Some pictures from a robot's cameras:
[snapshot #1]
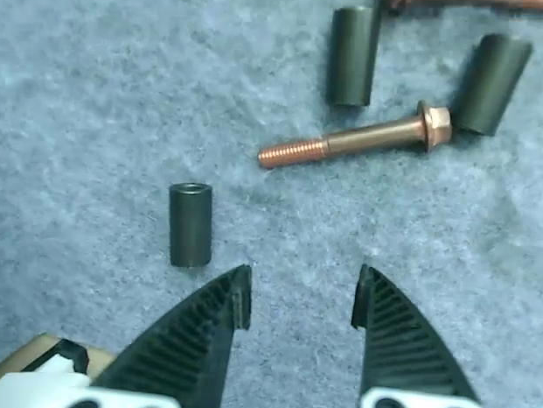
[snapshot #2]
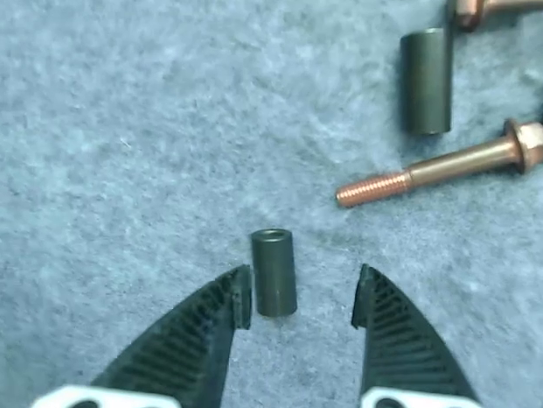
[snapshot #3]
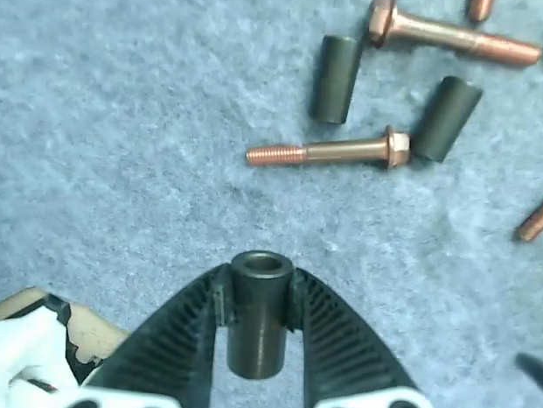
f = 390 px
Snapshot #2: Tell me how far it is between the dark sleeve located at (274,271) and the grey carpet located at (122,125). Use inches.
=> 3.7 inches.
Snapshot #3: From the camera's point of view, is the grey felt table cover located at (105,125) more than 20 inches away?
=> No.
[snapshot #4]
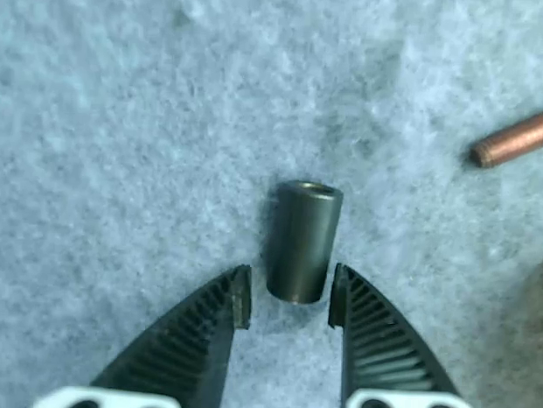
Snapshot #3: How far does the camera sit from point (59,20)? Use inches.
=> 7.3 inches.
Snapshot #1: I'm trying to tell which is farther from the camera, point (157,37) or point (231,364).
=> Point (231,364).
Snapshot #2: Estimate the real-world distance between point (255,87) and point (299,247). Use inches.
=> 2.8 inches.
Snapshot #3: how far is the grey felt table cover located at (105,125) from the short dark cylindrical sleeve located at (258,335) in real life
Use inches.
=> 5.4 inches.
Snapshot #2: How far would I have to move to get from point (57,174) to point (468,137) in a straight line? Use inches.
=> 7.2 inches.
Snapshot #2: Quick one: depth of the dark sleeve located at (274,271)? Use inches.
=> 6.4 inches.
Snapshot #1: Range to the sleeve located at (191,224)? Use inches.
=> 6.6 inches.
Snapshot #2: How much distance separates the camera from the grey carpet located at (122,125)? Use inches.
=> 7.1 inches.
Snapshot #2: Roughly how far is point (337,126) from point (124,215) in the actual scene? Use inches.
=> 4.2 inches.
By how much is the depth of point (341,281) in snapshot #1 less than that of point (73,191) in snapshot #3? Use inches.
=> 1.3 inches.
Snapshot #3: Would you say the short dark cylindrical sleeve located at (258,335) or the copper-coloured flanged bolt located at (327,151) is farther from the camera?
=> The copper-coloured flanged bolt.
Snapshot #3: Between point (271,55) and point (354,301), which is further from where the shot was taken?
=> Point (354,301).
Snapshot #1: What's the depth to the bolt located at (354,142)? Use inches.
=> 6.1 inches.
